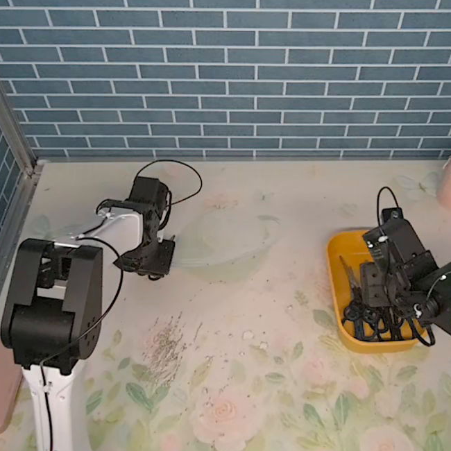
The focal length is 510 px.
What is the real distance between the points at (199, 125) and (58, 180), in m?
0.355
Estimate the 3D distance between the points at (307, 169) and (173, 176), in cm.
32.0
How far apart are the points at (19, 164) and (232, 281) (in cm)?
62.7
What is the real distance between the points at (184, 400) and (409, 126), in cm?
78.2
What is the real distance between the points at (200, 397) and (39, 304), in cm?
40.2
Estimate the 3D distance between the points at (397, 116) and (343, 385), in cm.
61.6
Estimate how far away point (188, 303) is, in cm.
99.9
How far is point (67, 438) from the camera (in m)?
0.610
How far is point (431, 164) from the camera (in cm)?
123.6
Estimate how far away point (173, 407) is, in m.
0.866
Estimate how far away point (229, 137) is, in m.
1.226
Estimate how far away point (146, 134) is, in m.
1.216
